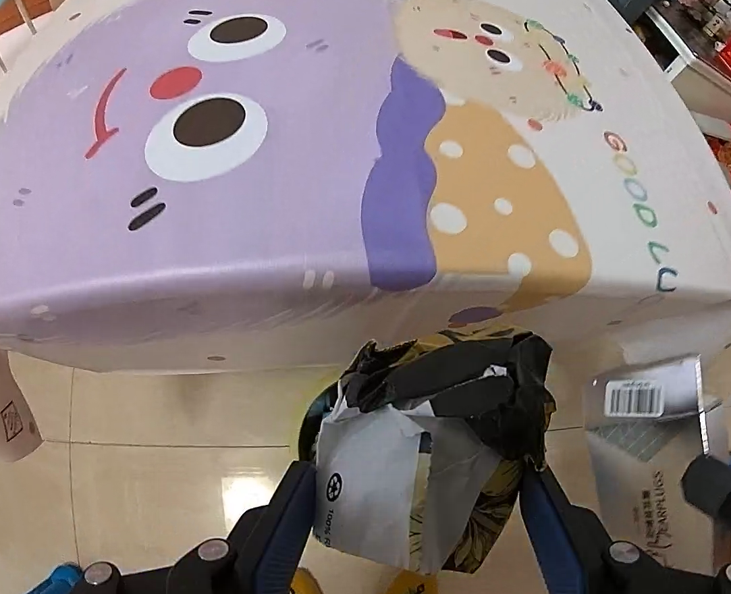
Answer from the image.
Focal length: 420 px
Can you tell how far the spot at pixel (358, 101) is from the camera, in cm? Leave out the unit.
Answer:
21.6
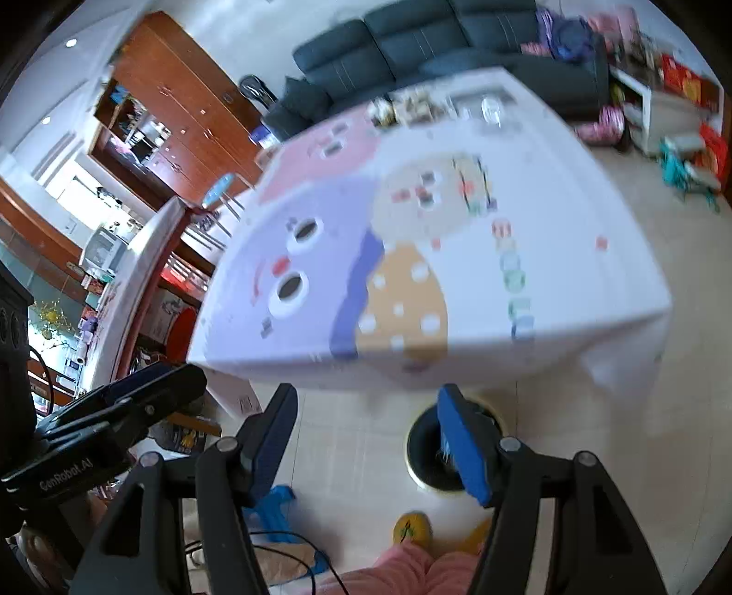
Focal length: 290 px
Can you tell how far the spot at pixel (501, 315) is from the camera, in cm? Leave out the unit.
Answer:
21.2
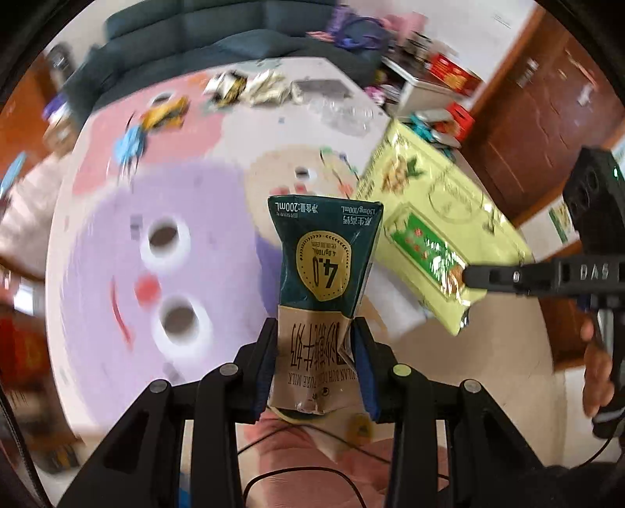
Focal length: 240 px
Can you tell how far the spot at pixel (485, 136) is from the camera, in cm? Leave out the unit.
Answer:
137.0
